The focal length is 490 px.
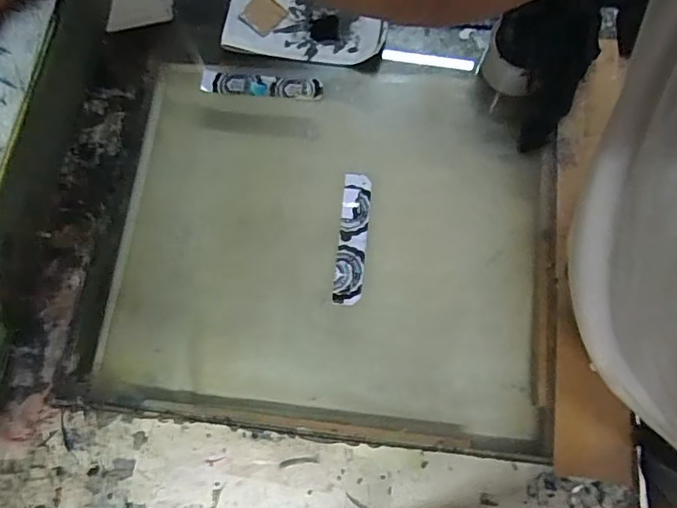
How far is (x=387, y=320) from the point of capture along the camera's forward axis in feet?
1.914

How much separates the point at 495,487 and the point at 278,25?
1.991 feet

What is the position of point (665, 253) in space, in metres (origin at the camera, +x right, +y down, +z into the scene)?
(0.190, 0.000, 0.286)

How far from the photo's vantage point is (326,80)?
64.6 centimetres

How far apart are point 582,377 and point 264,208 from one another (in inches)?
16.43

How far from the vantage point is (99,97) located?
62.7 cm

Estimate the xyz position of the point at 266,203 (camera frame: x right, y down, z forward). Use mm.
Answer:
(-93, -66, 637)

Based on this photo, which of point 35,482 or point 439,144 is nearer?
point 35,482

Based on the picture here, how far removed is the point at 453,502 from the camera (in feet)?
1.606

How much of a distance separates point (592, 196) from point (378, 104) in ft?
1.155

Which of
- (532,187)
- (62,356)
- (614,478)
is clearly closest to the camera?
(614,478)

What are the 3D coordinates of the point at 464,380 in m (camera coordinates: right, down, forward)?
(0.143, 0.143, 0.558)

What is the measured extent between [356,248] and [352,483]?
25.0 centimetres

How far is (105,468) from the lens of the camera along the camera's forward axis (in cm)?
50.8

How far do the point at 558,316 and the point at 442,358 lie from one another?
0.442 feet

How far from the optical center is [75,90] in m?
0.621

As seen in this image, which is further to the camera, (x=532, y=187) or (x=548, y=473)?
(x=532, y=187)

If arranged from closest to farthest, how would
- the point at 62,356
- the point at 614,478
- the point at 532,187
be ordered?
the point at 614,478
the point at 62,356
the point at 532,187

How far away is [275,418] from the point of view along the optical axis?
0.523m

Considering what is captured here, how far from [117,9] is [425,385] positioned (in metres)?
0.598

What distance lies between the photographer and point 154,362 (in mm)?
557

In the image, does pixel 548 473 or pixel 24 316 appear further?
pixel 24 316

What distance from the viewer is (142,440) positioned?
516 mm
